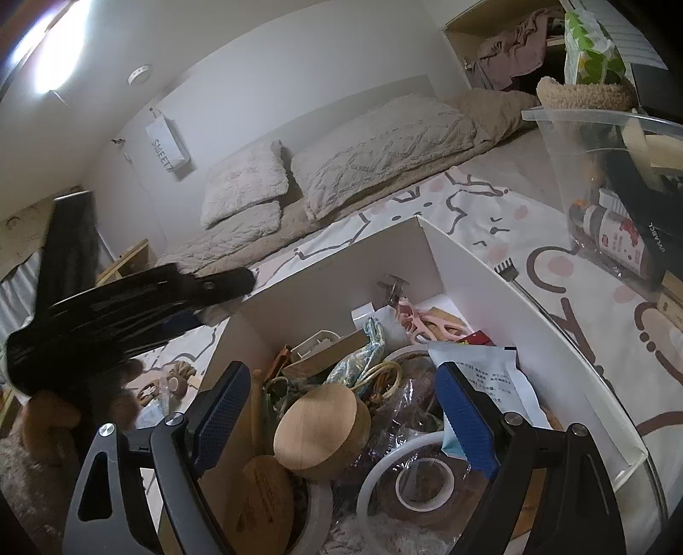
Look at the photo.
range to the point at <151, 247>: 1202 millimetres.
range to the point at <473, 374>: 131 millimetres.
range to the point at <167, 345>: 655 millimetres.
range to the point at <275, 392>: 209 millimetres.
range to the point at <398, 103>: 843 millimetres.
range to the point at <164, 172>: 1006 millimetres.
